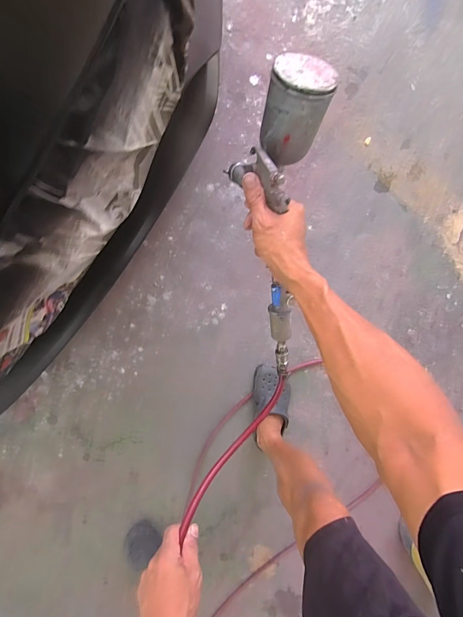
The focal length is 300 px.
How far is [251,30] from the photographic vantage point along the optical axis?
0.816m

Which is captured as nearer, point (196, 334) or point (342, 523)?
point (342, 523)

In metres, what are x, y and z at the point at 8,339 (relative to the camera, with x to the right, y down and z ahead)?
(-0.281, 0.039, 0.382)

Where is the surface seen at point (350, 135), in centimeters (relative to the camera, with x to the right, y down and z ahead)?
(33.6, -48.9, 85.6)

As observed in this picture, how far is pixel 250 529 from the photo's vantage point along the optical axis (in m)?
1.044

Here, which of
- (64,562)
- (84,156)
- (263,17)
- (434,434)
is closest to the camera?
(434,434)

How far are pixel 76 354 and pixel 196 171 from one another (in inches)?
25.44

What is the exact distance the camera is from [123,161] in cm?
40.7

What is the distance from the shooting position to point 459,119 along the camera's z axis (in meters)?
0.884

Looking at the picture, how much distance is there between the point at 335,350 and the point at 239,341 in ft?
2.010

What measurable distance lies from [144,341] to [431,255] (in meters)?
0.907

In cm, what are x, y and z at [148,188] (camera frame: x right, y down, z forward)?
(-17.8, -25.5, 64.6)

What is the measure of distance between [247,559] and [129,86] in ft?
4.417

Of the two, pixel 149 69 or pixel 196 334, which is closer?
pixel 149 69

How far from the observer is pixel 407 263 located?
912 millimetres

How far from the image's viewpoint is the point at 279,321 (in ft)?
1.586

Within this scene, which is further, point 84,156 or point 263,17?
point 263,17

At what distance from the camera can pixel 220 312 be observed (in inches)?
35.54

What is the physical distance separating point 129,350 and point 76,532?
685 mm

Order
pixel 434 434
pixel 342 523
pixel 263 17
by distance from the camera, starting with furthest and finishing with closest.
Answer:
pixel 263 17 → pixel 342 523 → pixel 434 434

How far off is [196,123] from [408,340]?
856 mm

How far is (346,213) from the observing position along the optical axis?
2.900ft

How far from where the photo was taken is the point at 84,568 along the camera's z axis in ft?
3.481
